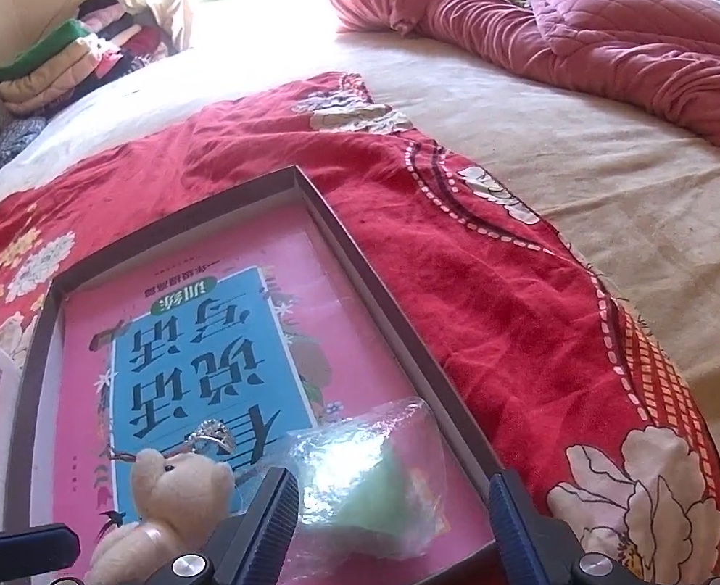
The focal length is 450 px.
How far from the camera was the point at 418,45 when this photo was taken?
2.559 feet

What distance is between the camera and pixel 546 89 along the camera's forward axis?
1.695 ft

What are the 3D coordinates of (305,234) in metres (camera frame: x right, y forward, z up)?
(-0.039, 0.318, 0.042)

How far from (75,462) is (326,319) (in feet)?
0.563

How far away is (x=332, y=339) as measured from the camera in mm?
239

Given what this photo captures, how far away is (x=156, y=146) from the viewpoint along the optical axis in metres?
0.582

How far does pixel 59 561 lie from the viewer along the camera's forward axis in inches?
4.87

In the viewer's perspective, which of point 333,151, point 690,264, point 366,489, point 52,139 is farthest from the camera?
point 52,139

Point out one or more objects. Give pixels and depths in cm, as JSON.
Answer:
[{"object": "red flowered blanket", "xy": [479, 272], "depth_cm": 24.7}, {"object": "bed", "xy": [697, 243], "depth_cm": 25.1}, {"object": "rumpled pink quilt", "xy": [660, 33], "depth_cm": 43.7}]

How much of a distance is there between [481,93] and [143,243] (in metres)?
0.433

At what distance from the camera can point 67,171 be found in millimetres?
600

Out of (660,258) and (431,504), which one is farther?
(660,258)

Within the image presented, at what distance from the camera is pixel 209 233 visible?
1.118 ft

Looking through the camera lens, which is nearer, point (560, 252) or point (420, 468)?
point (420, 468)

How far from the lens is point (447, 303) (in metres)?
0.244

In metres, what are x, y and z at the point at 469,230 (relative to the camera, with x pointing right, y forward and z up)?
(0.069, 0.282, 0.041)

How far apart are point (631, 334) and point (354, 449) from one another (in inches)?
5.79

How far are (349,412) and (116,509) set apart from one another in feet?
0.430
